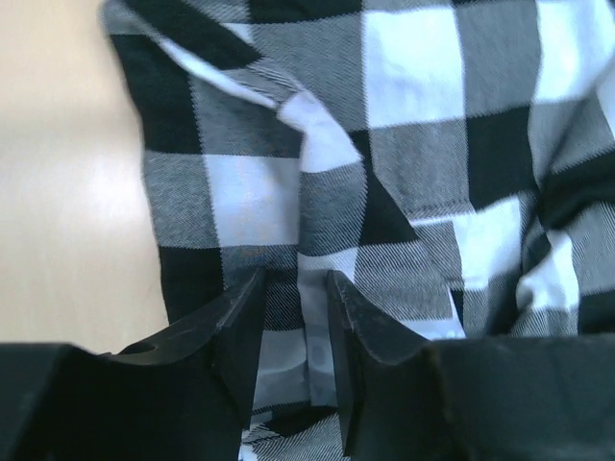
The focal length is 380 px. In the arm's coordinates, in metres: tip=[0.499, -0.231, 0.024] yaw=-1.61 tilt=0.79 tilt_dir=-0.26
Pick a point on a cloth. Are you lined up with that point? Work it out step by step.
Cloth: at (417, 148)
Where the gripper would land if lowered vertically: (295, 276)
Gap right in the picture: about 0.049 m
Gap up in the picture: about 0.050 m
Picture right, in the arm's axes = (cos(yaw), sin(yaw)) = (cos(-1.61), sin(-1.61)) = (-0.039, -0.999)
Picture up, in the arm's axes = (-sin(yaw), cos(yaw)) = (0.999, -0.039)
Move = gap right * picture right + gap up * picture up = 0.049 * (-0.039, -0.999) + 0.050 * (0.999, -0.039) = (0.048, -0.051) m
Target = tip + move = (0.499, -0.231) + (0.048, -0.051) = (0.547, -0.282) m
Length of the move = sqrt(0.048^2 + (-0.051)^2) = 0.070 m
Lined up (within 0.02 m)? 0.070 >= 0.02, so no
